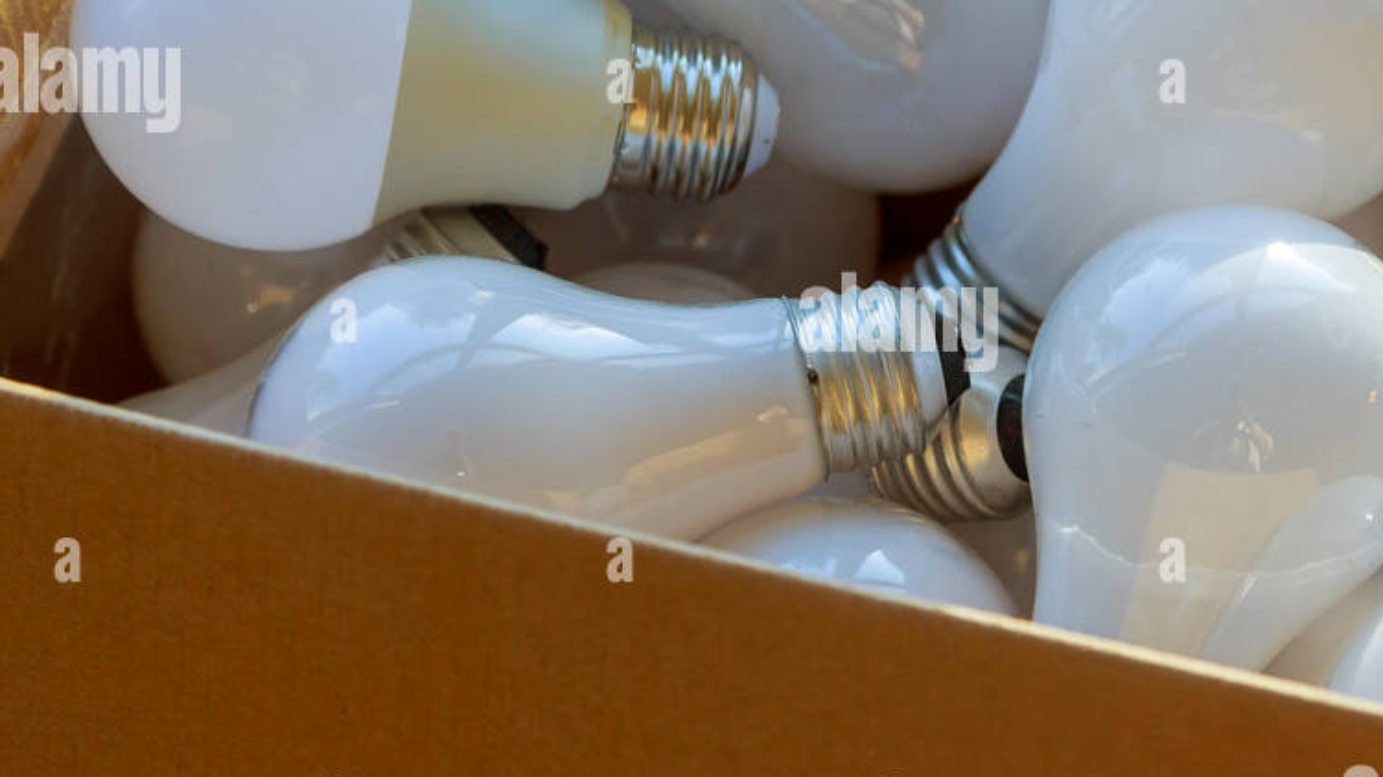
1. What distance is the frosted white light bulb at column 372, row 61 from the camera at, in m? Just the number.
0.501
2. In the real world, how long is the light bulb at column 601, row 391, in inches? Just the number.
4.0
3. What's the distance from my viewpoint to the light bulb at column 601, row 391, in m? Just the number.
0.493
